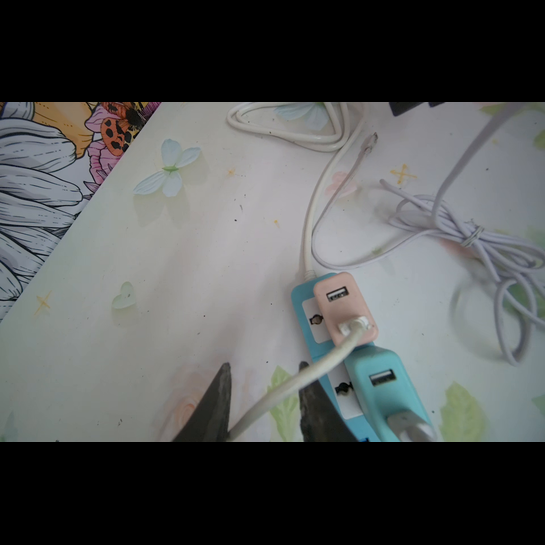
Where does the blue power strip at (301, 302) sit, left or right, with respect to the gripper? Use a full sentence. To reach the blue power strip at (301, 302), the hand has to go right.
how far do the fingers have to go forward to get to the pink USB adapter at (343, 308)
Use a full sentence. The forward distance from the fingertips along the tool axis to the pink USB adapter at (343, 308) is 1.3 inches.
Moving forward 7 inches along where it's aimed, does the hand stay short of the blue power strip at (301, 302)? No
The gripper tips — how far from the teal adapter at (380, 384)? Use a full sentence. Right now, the teal adapter at (380, 384) is 2.4 inches from the gripper tips.
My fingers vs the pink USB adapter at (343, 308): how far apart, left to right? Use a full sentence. The lateral shift required before the jaws line up with the pink USB adapter at (343, 308) is 1.9 inches to the right.
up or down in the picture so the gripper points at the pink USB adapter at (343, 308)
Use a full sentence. Judging by the wrist camera, the tool tip reaches alignment with the pink USB adapter at (343, 308) by moving up.
